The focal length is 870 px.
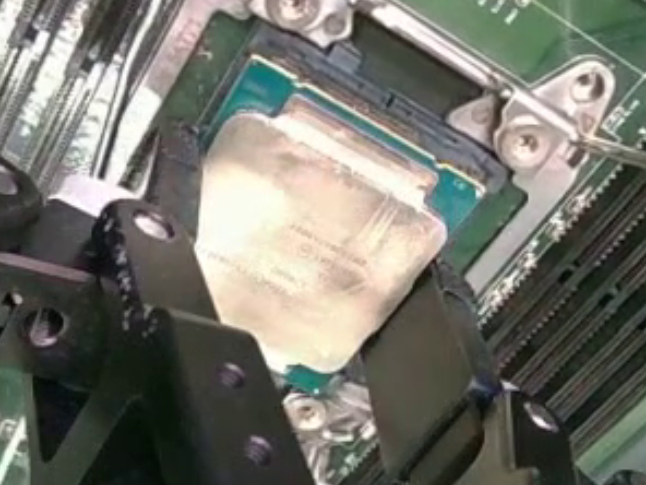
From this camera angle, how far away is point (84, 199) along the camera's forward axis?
12.0 centimetres

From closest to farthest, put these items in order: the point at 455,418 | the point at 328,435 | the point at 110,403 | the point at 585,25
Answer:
1. the point at 110,403
2. the point at 455,418
3. the point at 585,25
4. the point at 328,435

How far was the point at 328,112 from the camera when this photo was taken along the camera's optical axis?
0.141 m

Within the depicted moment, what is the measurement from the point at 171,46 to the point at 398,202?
4.6 cm

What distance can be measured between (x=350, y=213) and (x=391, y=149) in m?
0.012

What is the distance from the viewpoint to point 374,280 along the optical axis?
0.150 meters

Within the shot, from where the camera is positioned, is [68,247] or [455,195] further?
[455,195]

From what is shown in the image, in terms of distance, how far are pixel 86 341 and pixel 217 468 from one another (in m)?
0.037

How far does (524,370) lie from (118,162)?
92 mm

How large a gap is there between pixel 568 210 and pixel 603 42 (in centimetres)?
3.1

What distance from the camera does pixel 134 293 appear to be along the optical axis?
96 millimetres

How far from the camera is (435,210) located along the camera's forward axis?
5.81 inches

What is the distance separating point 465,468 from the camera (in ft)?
0.392

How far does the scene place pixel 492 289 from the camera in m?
0.172

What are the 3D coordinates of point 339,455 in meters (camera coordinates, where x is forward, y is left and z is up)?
(0.192, -0.003, -0.047)

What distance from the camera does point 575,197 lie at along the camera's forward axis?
0.163 metres

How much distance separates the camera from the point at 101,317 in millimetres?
102

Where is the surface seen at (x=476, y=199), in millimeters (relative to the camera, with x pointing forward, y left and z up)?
(150, -26, 7)

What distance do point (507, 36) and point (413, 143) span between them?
23 millimetres

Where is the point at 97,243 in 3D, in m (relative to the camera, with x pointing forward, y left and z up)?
(0.110, 0.029, 0.000)

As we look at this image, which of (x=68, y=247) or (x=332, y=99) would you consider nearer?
(x=68, y=247)

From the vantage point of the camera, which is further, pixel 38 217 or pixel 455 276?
pixel 455 276

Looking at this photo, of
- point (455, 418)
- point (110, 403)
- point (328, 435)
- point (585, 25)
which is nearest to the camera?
point (110, 403)
